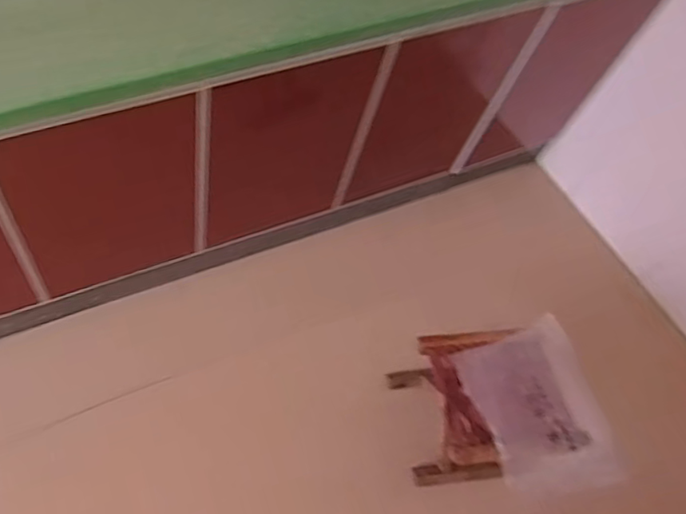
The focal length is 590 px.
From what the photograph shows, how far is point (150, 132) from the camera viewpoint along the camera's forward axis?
50.99 inches

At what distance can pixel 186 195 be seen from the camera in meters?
1.383

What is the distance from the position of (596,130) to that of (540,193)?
0.280m

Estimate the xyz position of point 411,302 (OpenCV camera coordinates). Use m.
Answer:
(0.168, 0.113, 1.645)

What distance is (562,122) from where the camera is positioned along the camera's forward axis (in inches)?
76.25

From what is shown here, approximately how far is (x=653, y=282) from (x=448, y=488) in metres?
0.968

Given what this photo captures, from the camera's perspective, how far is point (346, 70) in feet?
4.517

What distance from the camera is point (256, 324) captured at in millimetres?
1498

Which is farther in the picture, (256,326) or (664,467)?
(664,467)

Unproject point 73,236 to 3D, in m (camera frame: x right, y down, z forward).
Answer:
(-0.650, -0.048, 1.330)

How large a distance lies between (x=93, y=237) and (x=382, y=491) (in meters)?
0.900

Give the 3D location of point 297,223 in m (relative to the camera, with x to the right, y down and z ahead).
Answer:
(-0.129, -0.096, 1.578)

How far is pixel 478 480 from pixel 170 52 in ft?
3.682

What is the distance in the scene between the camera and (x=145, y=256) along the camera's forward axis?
1418 millimetres

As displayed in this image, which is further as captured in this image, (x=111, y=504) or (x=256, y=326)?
(x=111, y=504)

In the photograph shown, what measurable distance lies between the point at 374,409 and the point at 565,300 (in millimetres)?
863

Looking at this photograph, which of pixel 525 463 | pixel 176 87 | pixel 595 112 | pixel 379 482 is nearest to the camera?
pixel 176 87

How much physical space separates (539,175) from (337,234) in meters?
0.793

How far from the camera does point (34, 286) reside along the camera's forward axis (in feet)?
3.918

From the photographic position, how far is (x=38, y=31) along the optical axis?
0.807m

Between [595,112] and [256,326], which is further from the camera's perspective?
[595,112]

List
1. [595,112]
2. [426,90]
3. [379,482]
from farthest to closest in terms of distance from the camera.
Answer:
[595,112] > [426,90] > [379,482]

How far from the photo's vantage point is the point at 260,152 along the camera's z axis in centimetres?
149.3
